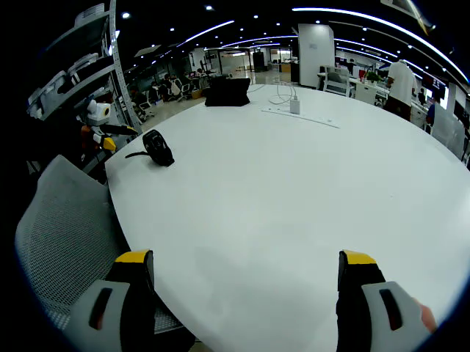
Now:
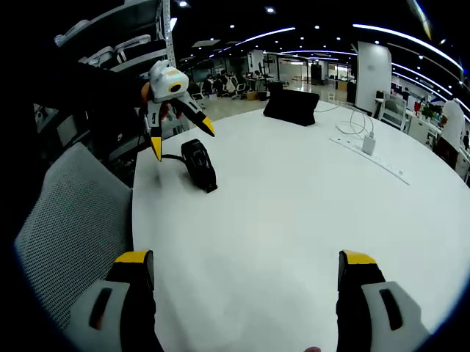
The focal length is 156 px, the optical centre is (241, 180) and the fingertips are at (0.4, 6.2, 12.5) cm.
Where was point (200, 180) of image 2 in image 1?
[161, 157]
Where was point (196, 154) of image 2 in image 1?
[154, 138]
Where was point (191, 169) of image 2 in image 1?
[152, 152]
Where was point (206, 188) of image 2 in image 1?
[166, 163]
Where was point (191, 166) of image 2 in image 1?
[152, 149]
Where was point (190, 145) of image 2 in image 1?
[149, 134]
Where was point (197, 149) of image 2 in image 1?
[155, 135]
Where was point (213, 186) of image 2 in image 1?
[171, 160]
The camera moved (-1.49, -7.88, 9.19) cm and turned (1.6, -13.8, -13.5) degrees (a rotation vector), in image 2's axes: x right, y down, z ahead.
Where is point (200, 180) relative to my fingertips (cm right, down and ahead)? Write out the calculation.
In image 1: (161, 157)
Lens distortion: too large to triangulate
Estimated depth ≈ 29.5 cm
Right of the camera = (x - centre x) · depth / focal length = (200 - 241) · 29.5 / 156 = -7.8 cm
Down from the camera = (y - centre y) · depth / focal length = (180 - 180) · 29.5 / 156 = 0.0 cm
From the fingertips = (right, down, depth) - fingertips = (-7.8, 0.0, 29.5) - (0.4, 6.2, 12.5) = (-8.2, -6.2, 17.0) cm
Between the fingers? no
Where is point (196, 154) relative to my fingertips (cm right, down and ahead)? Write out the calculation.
In image 1: (154, 138)
Lens distortion: too large to triangulate
Estimated depth ≈ 28.2 cm
Right of the camera ≈ -8.4 cm
Down from the camera ≈ -4.9 cm
From the fingertips = (right, down, depth) - fingertips = (-8.4, -4.9, 28.2) - (0.4, 6.2, 12.5) = (-8.8, -11.1, 15.7) cm
Between the fingers? no
